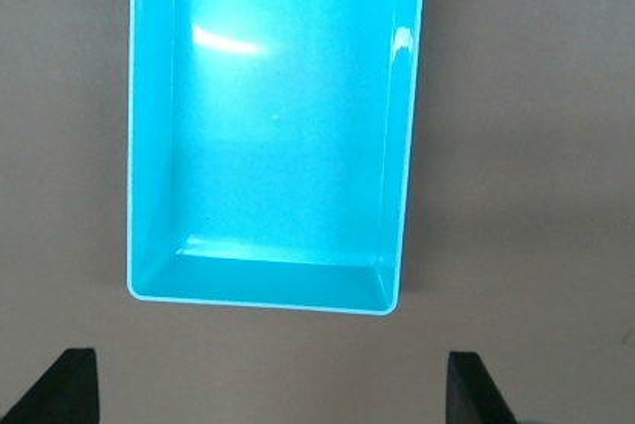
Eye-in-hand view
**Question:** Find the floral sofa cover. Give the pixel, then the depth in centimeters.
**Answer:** Not in view.

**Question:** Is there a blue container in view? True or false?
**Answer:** True.

